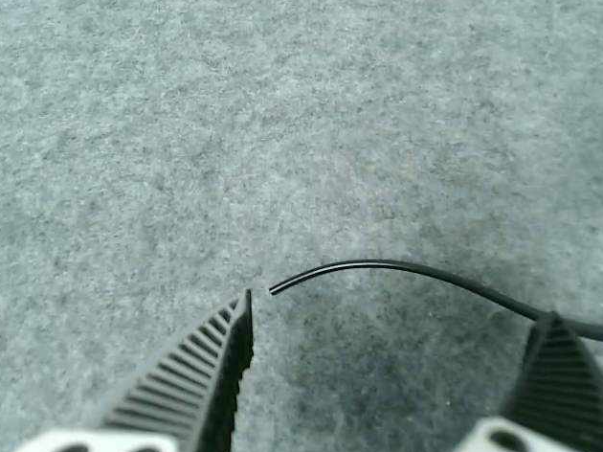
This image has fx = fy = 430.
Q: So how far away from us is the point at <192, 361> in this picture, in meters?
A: 0.092 m.
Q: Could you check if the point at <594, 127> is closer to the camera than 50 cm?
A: Yes.
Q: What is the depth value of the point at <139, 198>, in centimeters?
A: 19.6 cm.
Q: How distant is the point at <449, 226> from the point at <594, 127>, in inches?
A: 3.3 in.
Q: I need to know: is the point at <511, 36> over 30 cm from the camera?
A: No.
